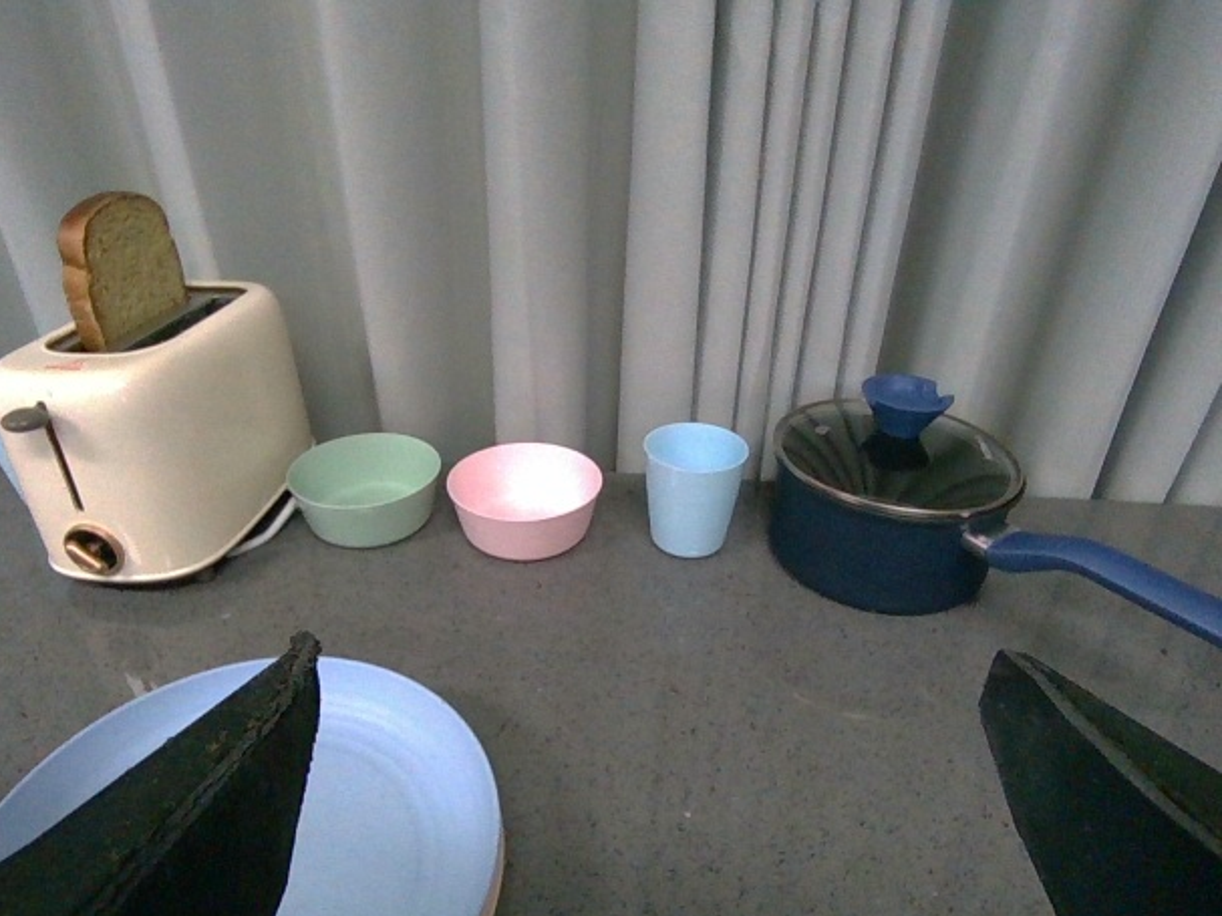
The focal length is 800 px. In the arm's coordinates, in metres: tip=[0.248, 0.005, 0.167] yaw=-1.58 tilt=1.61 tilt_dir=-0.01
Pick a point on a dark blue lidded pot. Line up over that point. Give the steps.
Dark blue lidded pot: pixel (894, 504)
Going straight down, the gripper lands: below the image
Error right in the image ≈ 0.183 m
Error up in the image ≈ 0.363 m
Image right, in the arm's axes = (cos(yaw), sin(yaw)) = (cos(-1.58), sin(-1.58)) = (-0.009, -1.000)
Image up, in the arm's axes = (-sin(yaw), cos(yaw)) = (1.000, -0.009)
Move = error right × image right + error up × image up = 0.183 × (-0.009, -1.000) + 0.363 × (1.000, -0.009) = (0.361, -0.186) m
Target = tip + move = (0.248, 0.005) + (0.361, -0.186) = (0.609, -0.181) m
Length of the move = √(0.361² + (-0.186)²) = 0.406 m
Lined up before the move (within 0.02 m)? 0.406 ≥ 0.02, so no
